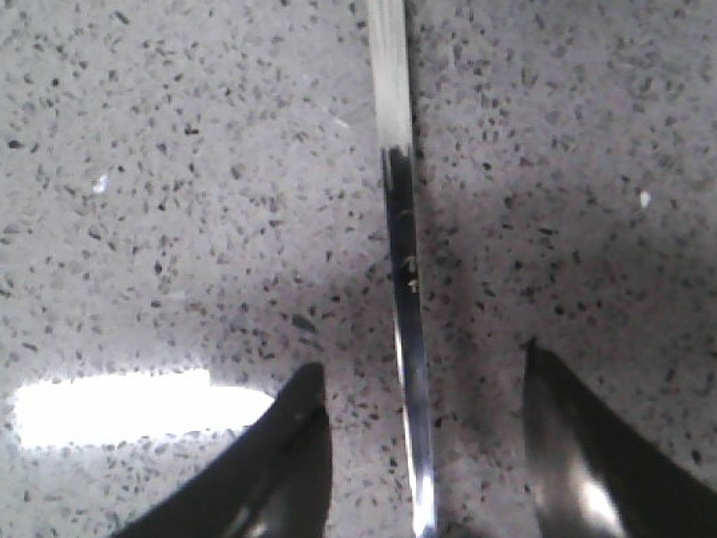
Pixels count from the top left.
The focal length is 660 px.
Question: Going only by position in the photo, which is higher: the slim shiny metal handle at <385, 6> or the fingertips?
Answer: The slim shiny metal handle at <385, 6>

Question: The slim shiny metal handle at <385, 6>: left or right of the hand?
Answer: Left

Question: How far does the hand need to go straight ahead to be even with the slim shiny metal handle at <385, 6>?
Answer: 0.066 meters

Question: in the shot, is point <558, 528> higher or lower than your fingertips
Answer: Lower

